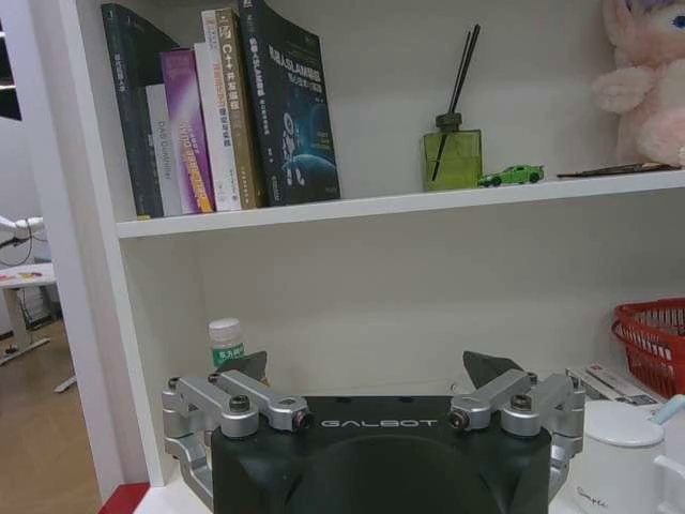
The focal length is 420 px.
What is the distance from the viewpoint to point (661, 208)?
0.710 m

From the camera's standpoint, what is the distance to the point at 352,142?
0.693m

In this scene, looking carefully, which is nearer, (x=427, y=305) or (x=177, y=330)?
(x=177, y=330)

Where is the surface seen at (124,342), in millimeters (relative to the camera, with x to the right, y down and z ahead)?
(-249, 89, 476)

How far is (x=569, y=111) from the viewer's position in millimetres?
685

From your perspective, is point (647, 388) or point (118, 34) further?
point (647, 388)

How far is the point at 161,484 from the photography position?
0.541 m

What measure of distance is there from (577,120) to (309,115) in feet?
1.435

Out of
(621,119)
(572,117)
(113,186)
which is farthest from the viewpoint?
(572,117)

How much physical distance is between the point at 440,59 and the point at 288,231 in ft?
1.214

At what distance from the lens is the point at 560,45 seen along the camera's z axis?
0.667 metres

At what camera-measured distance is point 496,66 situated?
67.4 cm

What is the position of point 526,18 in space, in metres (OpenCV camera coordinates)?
(0.286, -0.386, 0.660)

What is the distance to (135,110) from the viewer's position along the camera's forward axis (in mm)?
520

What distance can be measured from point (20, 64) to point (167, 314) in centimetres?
45.1

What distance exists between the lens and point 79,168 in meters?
0.696

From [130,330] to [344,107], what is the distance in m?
0.457

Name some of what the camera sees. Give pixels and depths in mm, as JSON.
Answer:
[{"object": "tiny green toy car", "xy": [512, 176], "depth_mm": 512}]
